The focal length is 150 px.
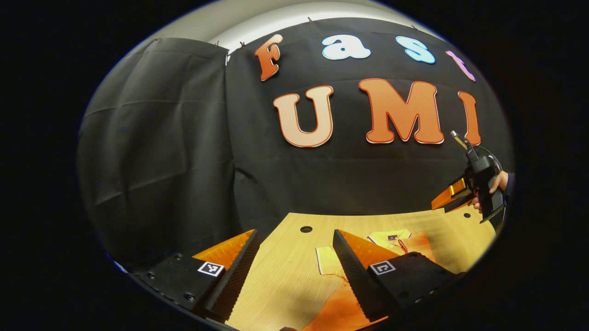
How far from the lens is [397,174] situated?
0.535 metres

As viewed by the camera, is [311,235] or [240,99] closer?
[311,235]

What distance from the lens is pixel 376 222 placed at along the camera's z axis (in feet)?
1.817

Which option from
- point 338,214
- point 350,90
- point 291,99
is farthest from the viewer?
point 338,214

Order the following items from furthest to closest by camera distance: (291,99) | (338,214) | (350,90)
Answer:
(338,214)
(291,99)
(350,90)

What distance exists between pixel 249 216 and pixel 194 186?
0.362m

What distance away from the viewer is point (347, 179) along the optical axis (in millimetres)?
617

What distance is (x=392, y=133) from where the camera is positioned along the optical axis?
486 mm

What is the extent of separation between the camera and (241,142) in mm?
749

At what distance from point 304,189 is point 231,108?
0.653 metres

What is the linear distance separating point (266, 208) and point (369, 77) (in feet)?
2.952

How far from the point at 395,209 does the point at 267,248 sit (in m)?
0.628

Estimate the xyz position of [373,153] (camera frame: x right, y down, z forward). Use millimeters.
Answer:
(329, -71, 545)

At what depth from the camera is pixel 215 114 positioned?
67.1 cm

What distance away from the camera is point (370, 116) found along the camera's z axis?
502mm

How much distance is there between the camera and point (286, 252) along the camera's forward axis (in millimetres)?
453

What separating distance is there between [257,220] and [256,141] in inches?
19.74

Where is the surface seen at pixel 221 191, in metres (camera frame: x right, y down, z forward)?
(-0.383, 0.132, 0.696)

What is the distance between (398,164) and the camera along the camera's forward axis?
521mm

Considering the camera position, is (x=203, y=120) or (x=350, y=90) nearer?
(x=350, y=90)

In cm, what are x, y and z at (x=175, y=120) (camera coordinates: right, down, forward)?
(-55.9, -26.0, 48.7)

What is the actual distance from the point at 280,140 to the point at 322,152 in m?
0.210
